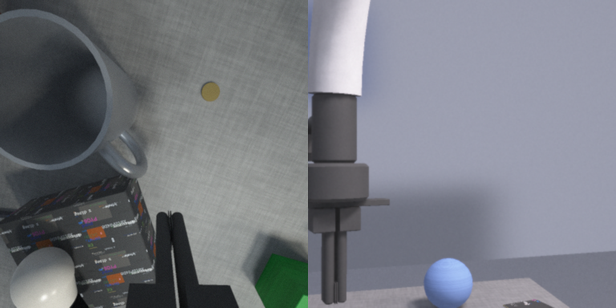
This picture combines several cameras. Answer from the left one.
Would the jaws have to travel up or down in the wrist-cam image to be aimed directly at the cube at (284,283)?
down
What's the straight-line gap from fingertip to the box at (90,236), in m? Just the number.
0.079
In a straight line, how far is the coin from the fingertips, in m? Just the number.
0.131
